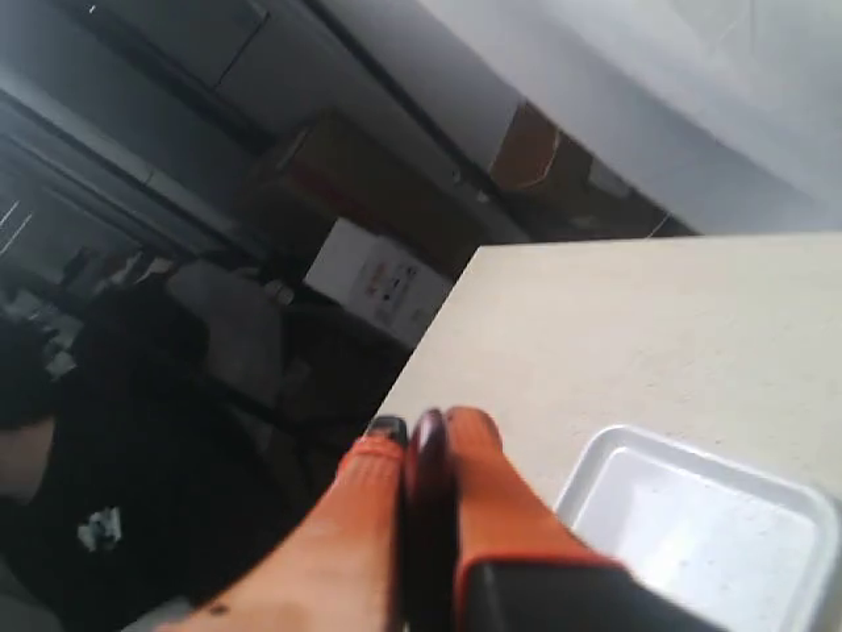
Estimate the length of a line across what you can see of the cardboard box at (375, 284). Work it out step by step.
Physical span ≈ 20.9 cm
Edge pixels: (357, 315), (399, 246)
Apparent span = √((399 - 357)² + (315 - 246)²) = 81 px
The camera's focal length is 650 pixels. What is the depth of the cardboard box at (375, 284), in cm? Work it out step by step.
Distance from the camera = focal length · physical span / apparent span = 650 · 20.9 / 81 = 167.7 cm
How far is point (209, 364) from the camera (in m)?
1.594
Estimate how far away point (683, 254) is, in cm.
58.1
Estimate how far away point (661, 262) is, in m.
0.598
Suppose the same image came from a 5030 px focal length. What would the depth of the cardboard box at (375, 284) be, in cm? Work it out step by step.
Distance from the camera = focal length · physical span / apparent span = 5030 · 20.9 / 81 = 1297.9 cm
